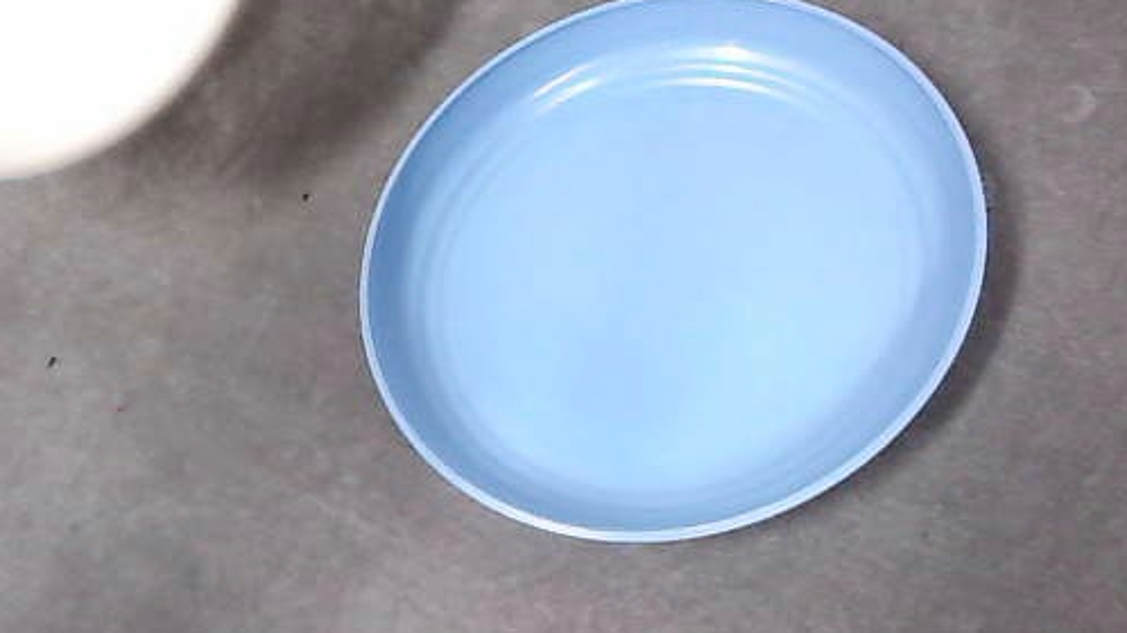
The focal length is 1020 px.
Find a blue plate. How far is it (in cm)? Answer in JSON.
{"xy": [675, 261], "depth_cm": 34.8}
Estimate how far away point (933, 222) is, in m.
0.316
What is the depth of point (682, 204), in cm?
35.5
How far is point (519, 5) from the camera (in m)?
0.411
